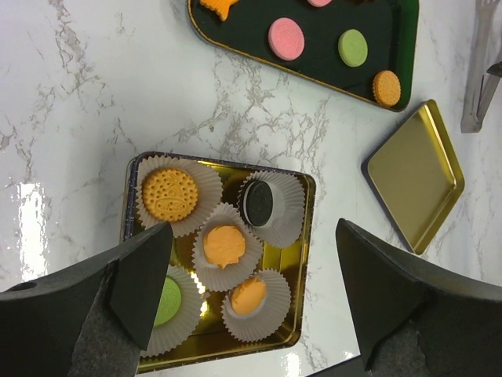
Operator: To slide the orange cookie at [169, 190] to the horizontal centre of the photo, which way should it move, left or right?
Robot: Right
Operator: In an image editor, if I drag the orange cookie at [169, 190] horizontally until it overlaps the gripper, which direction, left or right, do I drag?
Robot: Right
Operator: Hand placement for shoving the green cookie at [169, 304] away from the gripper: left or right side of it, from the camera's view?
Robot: Right
